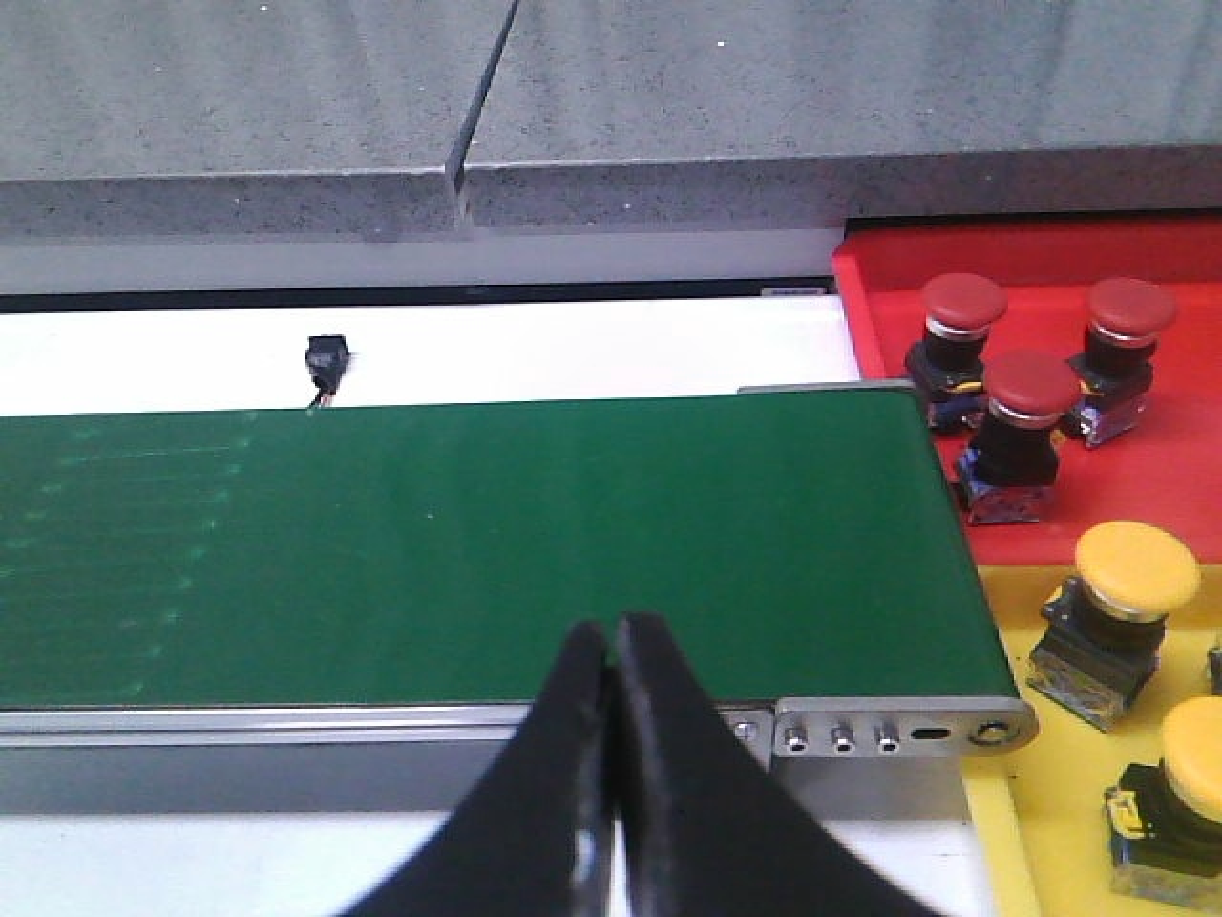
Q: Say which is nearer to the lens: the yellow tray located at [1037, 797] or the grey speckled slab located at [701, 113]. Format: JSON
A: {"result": "yellow tray"}
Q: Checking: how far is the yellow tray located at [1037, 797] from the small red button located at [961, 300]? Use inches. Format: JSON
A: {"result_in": 8.4}
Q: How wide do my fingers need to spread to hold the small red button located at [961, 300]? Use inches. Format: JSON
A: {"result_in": 1.4}
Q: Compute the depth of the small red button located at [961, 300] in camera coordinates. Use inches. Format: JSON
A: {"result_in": 17.0}
